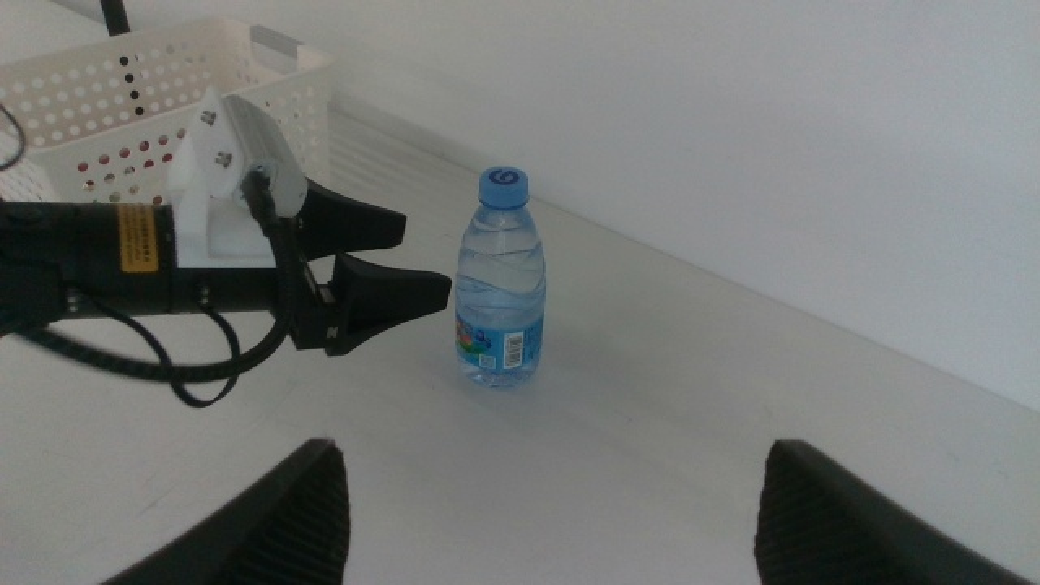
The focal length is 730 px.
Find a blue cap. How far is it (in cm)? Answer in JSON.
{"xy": [504, 179], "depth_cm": 47.1}
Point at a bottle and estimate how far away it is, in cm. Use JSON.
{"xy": [499, 278], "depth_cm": 48.3}
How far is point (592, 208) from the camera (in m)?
0.73
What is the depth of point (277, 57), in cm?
72.3
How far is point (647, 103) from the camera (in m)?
0.63
